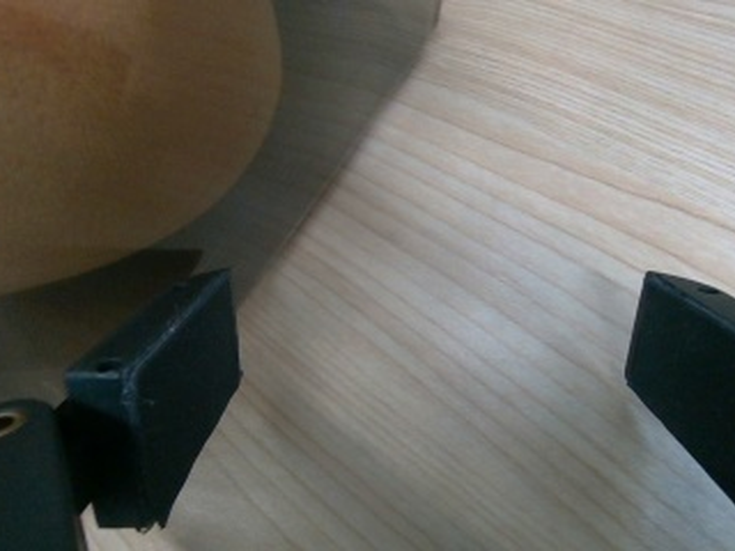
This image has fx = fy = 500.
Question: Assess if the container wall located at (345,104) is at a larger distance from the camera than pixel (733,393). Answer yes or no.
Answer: Yes.

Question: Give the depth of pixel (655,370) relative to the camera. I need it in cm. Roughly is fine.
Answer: 8 cm.

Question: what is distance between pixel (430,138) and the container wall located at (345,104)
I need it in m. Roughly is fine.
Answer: 0.03 m.

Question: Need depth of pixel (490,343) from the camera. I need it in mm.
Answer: 113 mm.

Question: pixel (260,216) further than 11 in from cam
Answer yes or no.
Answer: No.

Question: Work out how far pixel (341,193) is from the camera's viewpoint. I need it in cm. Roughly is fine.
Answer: 14 cm.

